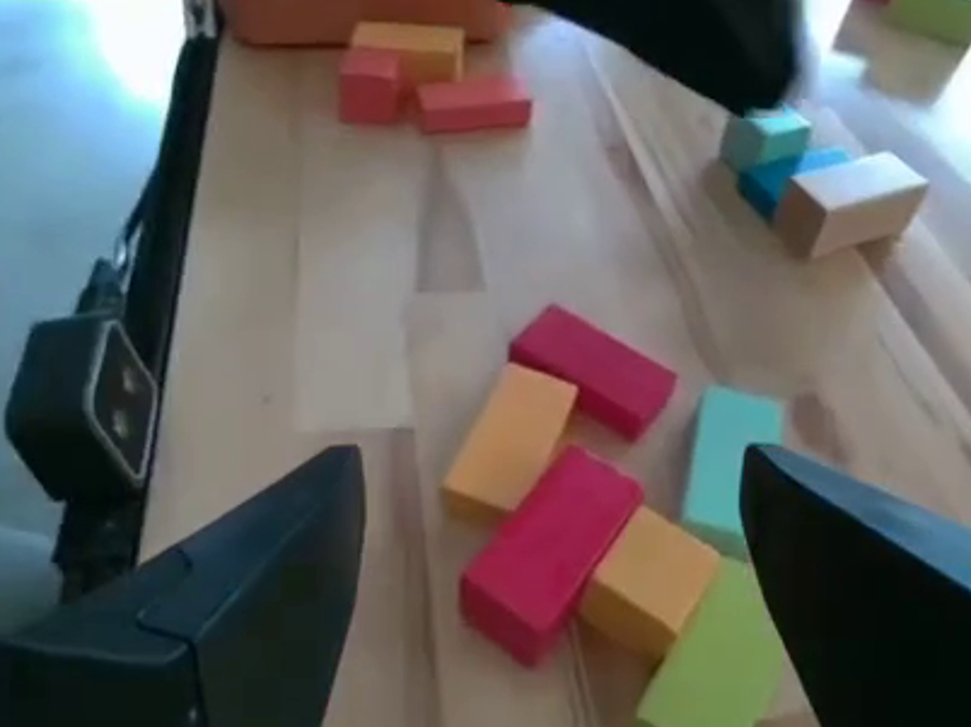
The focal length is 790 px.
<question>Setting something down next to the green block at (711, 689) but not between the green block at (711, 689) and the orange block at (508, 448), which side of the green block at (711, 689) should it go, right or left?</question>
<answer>right</answer>
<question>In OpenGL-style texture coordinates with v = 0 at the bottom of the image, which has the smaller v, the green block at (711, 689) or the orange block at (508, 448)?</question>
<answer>the green block</answer>
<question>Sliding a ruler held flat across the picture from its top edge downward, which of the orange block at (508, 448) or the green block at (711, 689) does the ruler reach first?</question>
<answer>the orange block</answer>
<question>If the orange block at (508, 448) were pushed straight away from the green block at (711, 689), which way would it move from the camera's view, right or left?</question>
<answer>left</answer>
